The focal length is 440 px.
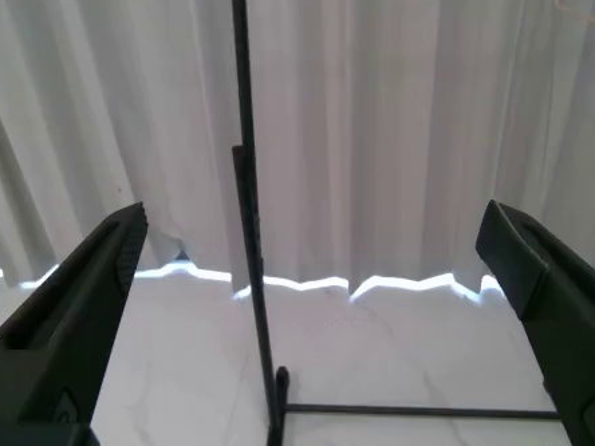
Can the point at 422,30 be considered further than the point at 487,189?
No

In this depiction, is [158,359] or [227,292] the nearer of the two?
[158,359]

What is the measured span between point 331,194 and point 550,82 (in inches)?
26.27

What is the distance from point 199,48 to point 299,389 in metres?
0.97

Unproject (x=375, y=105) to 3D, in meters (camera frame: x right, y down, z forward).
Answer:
(0.221, -0.334, 1.251)

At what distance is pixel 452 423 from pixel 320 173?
773 mm

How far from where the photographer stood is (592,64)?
116.3 cm

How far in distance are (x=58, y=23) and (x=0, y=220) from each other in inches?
29.61

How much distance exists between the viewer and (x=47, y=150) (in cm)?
135.8

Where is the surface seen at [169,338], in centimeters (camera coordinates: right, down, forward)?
(-40.4, 36.4, 135.5)

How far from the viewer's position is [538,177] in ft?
4.32

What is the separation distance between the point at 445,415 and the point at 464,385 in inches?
4.94

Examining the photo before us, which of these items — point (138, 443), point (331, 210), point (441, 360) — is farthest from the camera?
point (331, 210)

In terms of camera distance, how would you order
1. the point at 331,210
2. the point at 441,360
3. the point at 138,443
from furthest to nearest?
the point at 331,210 → the point at 441,360 → the point at 138,443

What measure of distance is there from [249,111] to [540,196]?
3.460 ft

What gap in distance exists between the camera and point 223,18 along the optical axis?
114.3 cm

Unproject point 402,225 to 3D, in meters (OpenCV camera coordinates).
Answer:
(0.341, 0.009, 1.442)

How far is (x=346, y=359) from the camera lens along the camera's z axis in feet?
4.19

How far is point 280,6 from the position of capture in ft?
3.70

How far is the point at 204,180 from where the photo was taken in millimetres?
1373

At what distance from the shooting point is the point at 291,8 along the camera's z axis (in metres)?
1.13

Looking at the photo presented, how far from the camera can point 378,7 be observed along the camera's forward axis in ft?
3.69

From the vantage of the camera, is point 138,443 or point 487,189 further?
point 487,189
